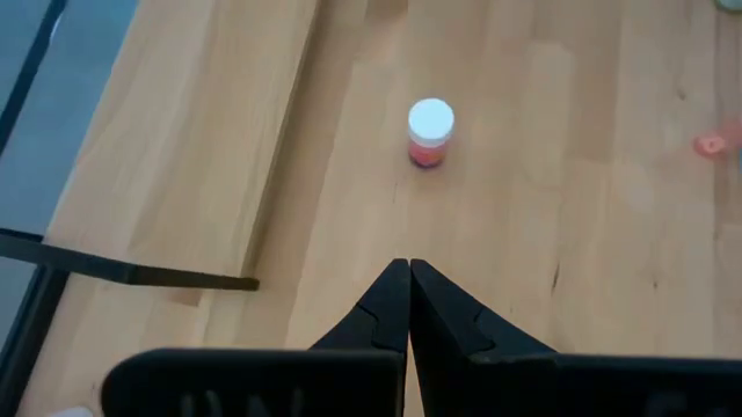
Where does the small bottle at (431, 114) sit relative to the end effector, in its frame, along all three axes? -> Move 1.5 in to the right, 1.0 in up and 9.3 in forward.
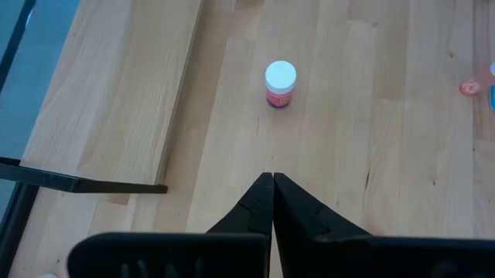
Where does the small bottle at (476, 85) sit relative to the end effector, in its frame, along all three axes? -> Move 12.3 in to the right, 0.4 in up and 10.4 in forward.
